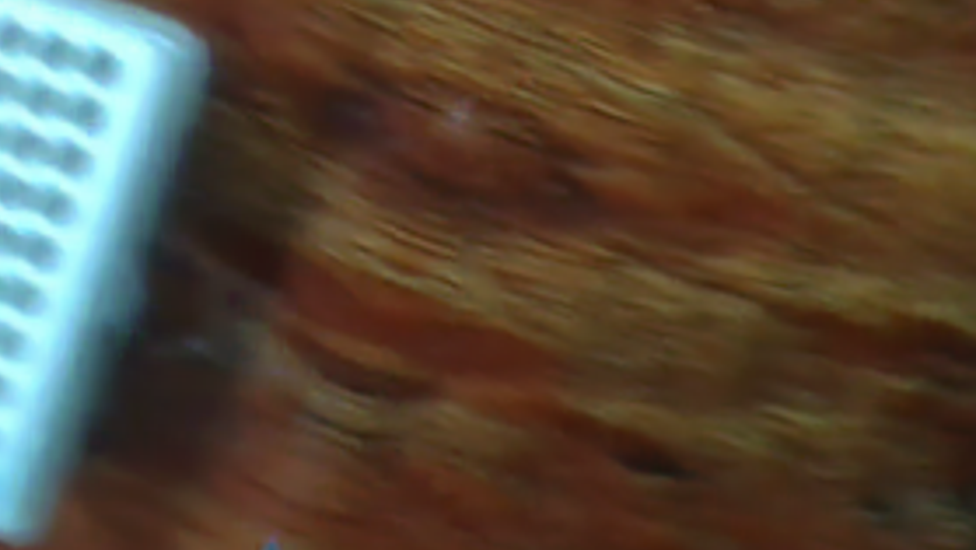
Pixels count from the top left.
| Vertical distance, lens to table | 39.0 cm |
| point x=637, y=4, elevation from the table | 0.0 cm |
